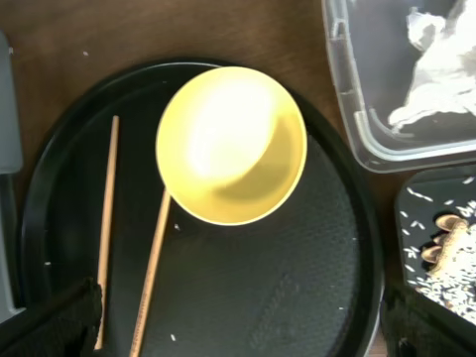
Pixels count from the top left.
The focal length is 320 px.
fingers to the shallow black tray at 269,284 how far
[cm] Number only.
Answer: 20.0
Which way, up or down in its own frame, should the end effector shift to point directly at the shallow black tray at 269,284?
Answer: down
